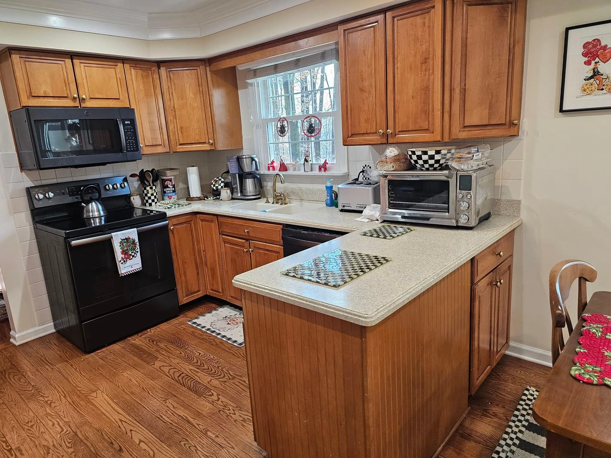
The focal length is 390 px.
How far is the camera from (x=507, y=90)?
2146mm

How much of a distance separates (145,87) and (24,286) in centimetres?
187

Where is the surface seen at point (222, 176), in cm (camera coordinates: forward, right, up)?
(391, -83, 52)

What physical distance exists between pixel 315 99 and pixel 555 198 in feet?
6.31

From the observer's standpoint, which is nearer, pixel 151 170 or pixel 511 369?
pixel 511 369

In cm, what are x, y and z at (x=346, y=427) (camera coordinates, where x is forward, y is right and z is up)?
(138, 15, -70)

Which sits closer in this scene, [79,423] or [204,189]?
[79,423]

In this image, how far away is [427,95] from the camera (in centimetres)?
222

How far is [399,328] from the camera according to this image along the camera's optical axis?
1.41m

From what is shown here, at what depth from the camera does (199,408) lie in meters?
2.21

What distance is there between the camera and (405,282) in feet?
4.75

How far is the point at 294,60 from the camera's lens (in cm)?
320

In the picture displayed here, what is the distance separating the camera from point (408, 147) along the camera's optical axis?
2.69m

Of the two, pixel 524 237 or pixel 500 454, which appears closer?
pixel 500 454

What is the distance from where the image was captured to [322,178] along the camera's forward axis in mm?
3311

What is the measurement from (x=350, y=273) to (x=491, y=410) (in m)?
1.23

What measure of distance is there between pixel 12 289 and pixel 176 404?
1.80 m

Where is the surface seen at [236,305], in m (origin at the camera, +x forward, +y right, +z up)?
(3.44, -0.60, -0.67)

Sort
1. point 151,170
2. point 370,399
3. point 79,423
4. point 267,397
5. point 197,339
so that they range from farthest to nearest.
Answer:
point 151,170, point 197,339, point 79,423, point 267,397, point 370,399

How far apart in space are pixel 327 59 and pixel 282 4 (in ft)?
1.64

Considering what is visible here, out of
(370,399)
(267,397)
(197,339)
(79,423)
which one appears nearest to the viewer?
(370,399)

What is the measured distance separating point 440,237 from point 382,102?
3.07ft

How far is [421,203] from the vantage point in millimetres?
2230
